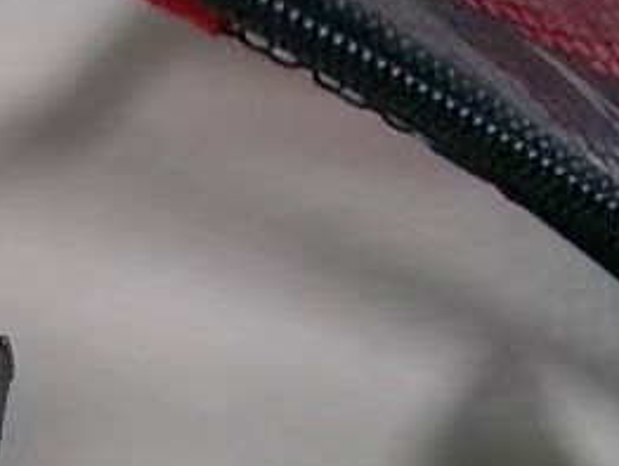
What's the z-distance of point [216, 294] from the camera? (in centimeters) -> Around 12.7 centimeters.
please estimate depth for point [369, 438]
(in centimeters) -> Around 11.8 centimeters.
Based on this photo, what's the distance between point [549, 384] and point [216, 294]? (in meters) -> Around 0.047 meters.
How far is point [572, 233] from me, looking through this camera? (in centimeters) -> Around 9.0 centimeters.
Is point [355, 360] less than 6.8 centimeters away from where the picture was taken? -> No.
